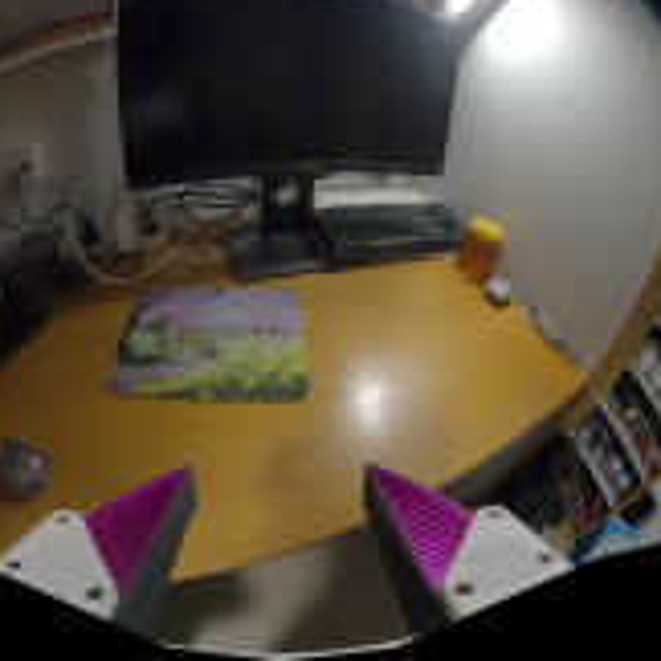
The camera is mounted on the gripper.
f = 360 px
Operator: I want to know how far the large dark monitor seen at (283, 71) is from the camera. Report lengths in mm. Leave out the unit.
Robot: 389
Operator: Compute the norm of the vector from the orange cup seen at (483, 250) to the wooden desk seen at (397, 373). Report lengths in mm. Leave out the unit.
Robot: 347
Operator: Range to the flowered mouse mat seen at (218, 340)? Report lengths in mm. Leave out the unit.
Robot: 478
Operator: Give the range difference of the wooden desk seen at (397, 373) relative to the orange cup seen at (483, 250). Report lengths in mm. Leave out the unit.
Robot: -165
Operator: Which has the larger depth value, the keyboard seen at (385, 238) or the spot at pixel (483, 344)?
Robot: keyboard seen at (385, 238)
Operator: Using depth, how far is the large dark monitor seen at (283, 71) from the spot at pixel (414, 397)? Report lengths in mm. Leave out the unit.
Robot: 478
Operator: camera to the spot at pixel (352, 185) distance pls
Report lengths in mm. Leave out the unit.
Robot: 849
